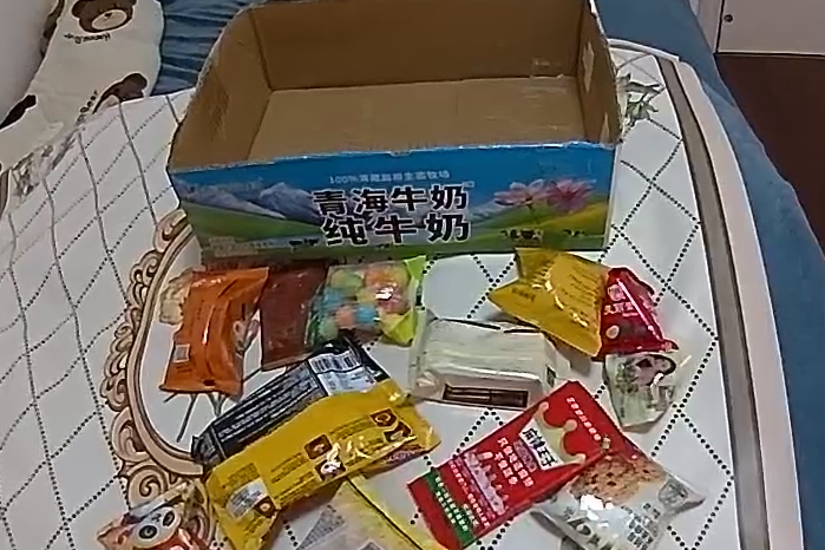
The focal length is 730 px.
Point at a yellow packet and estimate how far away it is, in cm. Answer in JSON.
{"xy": [556, 295], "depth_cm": 41.2}
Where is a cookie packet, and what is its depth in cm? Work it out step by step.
Pixel: (464, 364)
Edges: (414, 353), (556, 379)
Size in pixels = √((556 - 414)² + (379 - 353)²) = 144 px
Real size ≈ 8.1 cm
Depth = focal length × real size / size in pixels = 730 × 8.1 / 144 = 41.1 cm
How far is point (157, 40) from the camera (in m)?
1.263
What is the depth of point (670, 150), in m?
0.509
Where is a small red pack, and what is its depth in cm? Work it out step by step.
Pixel: (516, 465)
Edges: (426, 524), (603, 409)
Size in pixels = √((603 - 426)² + (524 - 409)²) = 211 px
Real size ≈ 11.1 cm
Depth = focal length × real size / size in pixels = 730 × 11.1 / 211 = 38.4 cm
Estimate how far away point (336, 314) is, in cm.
44.5
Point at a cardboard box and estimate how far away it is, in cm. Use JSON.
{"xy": [359, 124], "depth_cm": 56.9}
